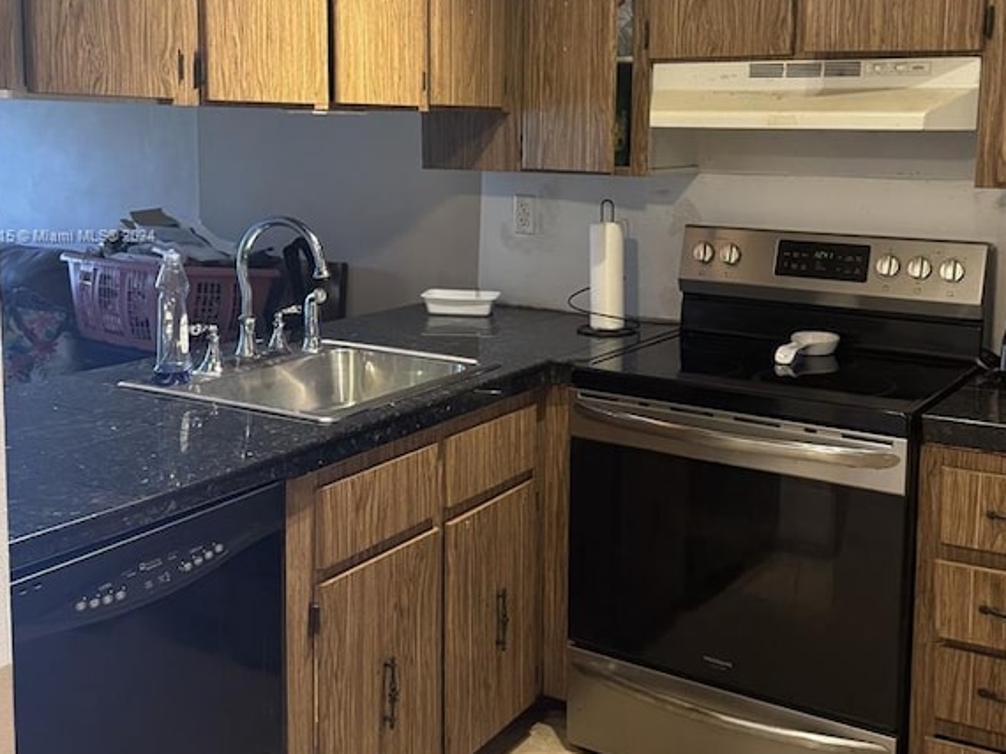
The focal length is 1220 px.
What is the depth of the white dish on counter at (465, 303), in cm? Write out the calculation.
Endpoints: (420, 297), (499, 300)
Real size ~ 21.6 cm
Apparent size = sqrt((499 - 420)**2 + (300 - 297)**2) = 79 px
Distance from the camera = focal length * real size / apparent size = 1220 * 21.6 / 79 = 333.6 cm
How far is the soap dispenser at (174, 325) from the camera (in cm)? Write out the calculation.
Endpoints: (171, 250), (171, 384)
Real size ~ 28.1 cm
Apparent size = 384 - 250 = 134 px
Distance from the camera = focal length * real size / apparent size = 1220 * 28.1 / 134 = 255.8 cm
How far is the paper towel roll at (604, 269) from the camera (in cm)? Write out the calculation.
Endpoints: (606, 220), (606, 332)
Real size ~ 29.4 cm
Apparent size = 332 - 220 = 112 px
Distance from the camera = focal length * real size / apparent size = 1220 * 29.4 / 112 = 320.2 cm
